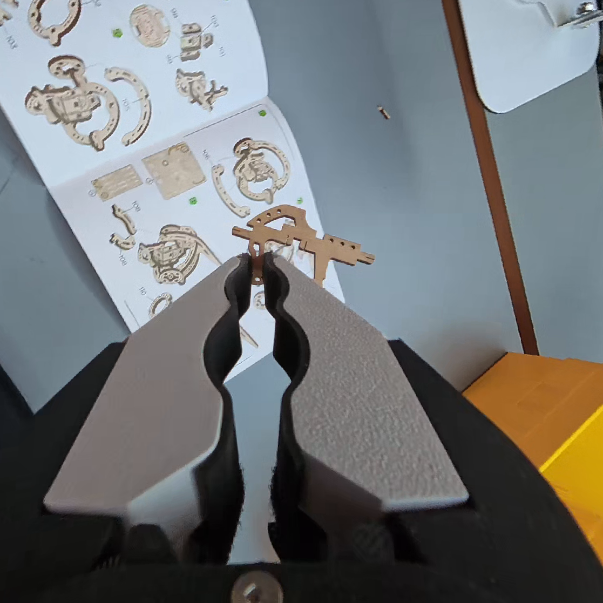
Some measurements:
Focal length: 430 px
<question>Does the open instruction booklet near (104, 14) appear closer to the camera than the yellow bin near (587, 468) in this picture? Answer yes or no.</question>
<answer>yes</answer>
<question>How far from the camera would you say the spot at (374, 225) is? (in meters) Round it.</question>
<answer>The camera is 0.33 m from the spot at (374, 225).</answer>
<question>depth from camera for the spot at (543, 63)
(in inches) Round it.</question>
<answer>The spot at (543, 63) sits about 15 in away.</answer>
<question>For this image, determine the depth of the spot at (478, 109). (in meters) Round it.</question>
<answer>0.36 m, roughly.</answer>
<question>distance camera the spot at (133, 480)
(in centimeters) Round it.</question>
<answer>The camera is 7 cm from the spot at (133, 480).</answer>
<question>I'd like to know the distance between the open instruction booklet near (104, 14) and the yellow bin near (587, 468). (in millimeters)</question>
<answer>Just about 518 mm.</answer>
